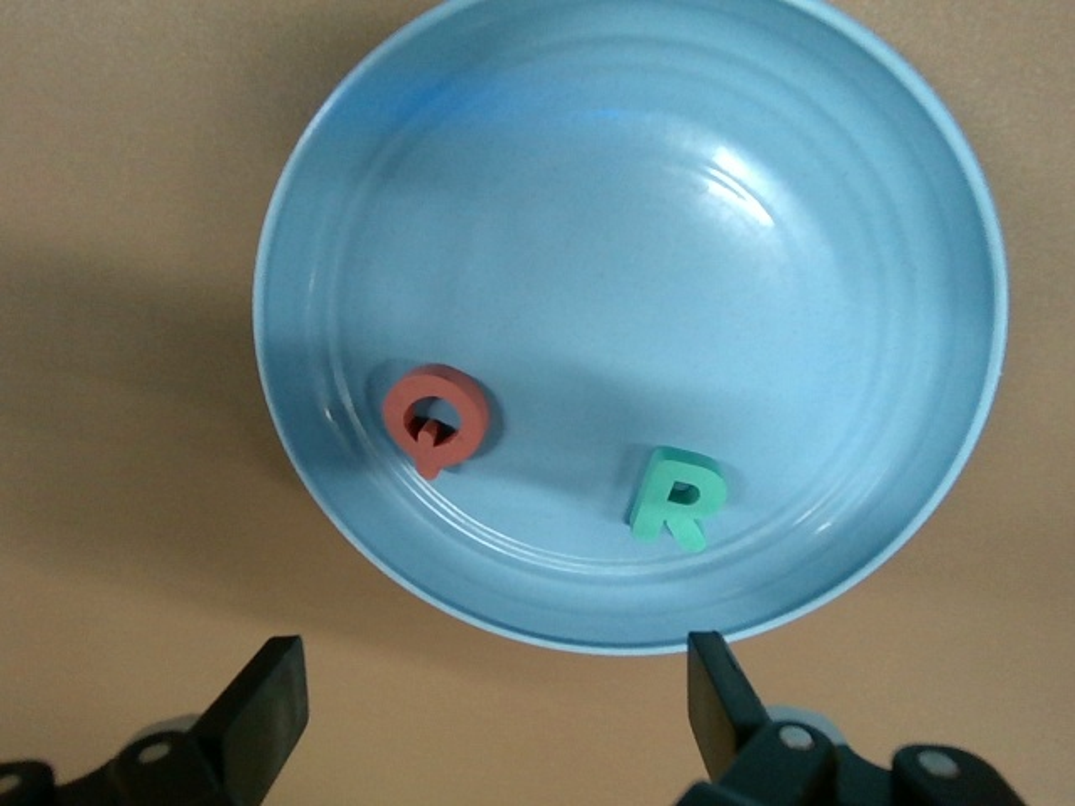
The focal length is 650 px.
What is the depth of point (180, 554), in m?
0.255
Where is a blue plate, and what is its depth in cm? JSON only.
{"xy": [692, 225], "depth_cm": 17.6}
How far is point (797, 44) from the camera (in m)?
0.143
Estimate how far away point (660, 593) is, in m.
0.221
